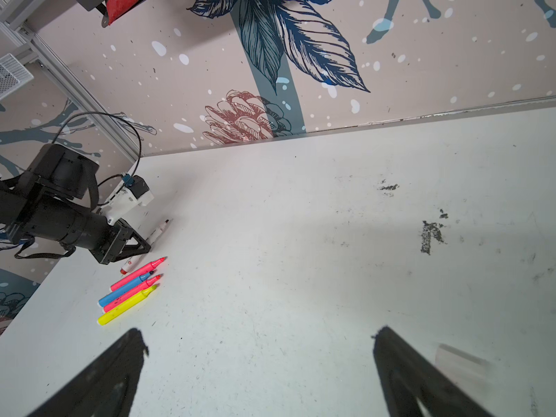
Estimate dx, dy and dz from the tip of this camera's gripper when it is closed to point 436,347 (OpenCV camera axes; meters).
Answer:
(0.169, 0.084, 0.160)

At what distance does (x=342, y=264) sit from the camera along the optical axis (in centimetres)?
33.5

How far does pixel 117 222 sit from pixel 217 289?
207 mm

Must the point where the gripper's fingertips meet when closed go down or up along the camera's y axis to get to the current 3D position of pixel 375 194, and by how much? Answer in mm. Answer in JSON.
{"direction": "up", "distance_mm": 70}

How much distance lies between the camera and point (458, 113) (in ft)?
1.415

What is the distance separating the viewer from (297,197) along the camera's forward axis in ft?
1.418

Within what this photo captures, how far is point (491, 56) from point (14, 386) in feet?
3.159

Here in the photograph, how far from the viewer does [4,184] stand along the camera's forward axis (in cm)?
27.4

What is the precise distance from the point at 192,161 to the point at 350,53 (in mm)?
447

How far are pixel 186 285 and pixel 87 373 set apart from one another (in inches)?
14.19

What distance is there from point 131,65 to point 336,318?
27.42 inches

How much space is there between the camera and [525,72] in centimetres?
38.5

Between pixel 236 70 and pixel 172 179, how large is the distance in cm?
31.1

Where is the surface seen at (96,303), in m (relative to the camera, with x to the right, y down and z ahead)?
(-0.369, 0.180, 0.448)

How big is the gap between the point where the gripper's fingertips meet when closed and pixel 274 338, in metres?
0.239

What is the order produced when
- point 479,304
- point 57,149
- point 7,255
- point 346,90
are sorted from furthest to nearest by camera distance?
point 7,255, point 346,90, point 57,149, point 479,304

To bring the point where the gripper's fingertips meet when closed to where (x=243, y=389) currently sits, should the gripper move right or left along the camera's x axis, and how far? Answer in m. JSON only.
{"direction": "left", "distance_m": 0.035}

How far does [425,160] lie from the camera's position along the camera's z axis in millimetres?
389

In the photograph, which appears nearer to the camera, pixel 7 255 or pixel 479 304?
pixel 479 304

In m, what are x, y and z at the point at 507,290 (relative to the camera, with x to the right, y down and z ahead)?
(0.237, 0.079, 0.264)

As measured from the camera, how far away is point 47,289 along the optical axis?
0.528 m

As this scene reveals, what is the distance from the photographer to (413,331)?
0.268m

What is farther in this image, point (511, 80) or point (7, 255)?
point (7, 255)

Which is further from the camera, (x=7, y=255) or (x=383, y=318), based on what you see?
(x=7, y=255)

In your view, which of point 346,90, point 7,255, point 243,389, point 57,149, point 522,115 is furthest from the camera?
point 7,255

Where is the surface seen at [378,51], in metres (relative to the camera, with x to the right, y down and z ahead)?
(0.172, -0.254, 0.416)

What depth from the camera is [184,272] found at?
42.0 cm
